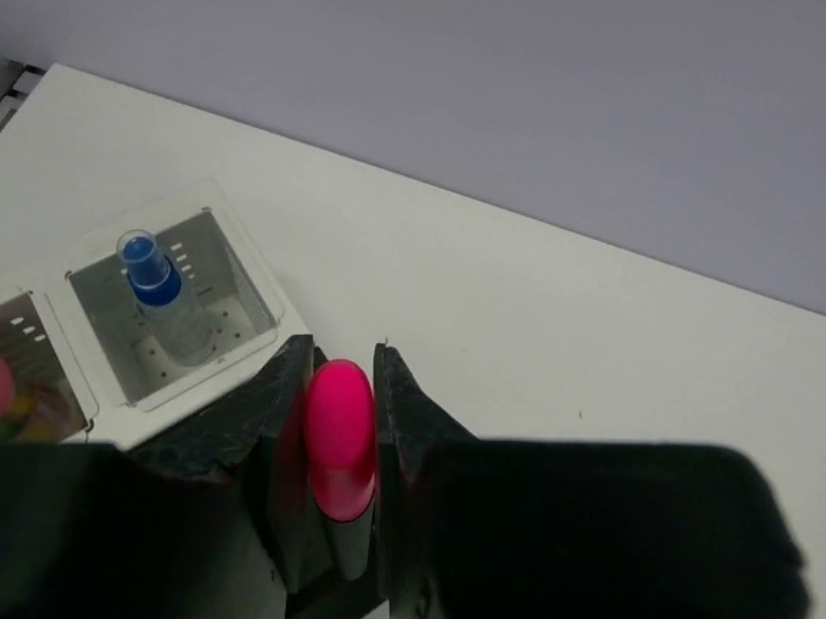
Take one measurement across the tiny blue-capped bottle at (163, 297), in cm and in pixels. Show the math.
Physical size: about 2.7 cm
Endpoints: (141, 312), (188, 282)
Apparent size = sqrt((188 - 141)^2 + (312 - 282)^2) = 56 px
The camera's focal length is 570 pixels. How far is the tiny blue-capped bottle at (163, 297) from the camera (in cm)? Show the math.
Distance = focal length * physical size / apparent size = 570 * 2.7 / 56 = 27.5 cm
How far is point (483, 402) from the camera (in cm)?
39.3
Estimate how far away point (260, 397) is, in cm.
10.3
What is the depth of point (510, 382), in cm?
40.1
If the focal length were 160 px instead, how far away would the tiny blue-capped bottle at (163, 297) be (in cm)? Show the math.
Distance = focal length * physical size / apparent size = 160 * 2.7 / 56 = 7.7 cm
